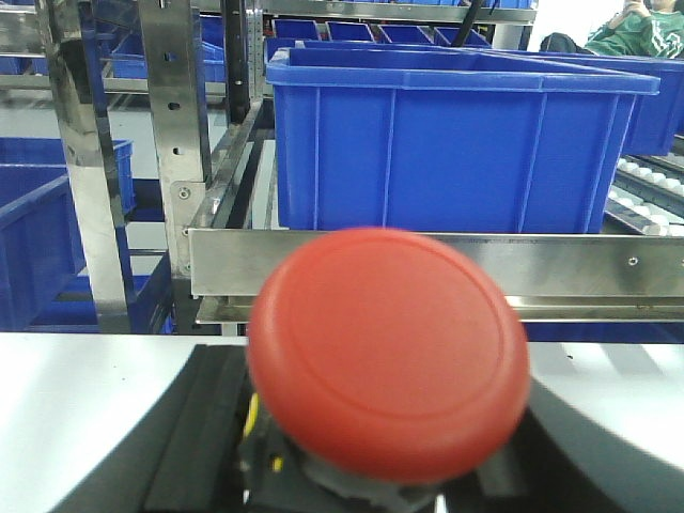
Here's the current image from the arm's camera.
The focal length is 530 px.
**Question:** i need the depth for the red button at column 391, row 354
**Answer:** 78 mm

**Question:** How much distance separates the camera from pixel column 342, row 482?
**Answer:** 77 mm

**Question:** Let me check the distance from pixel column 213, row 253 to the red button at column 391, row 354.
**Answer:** 439 mm

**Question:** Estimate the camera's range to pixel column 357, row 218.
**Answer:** 505 mm

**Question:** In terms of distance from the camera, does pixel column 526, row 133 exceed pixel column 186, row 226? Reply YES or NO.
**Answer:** NO

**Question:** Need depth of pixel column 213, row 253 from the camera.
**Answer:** 498 mm

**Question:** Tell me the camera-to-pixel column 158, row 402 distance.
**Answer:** 93 mm

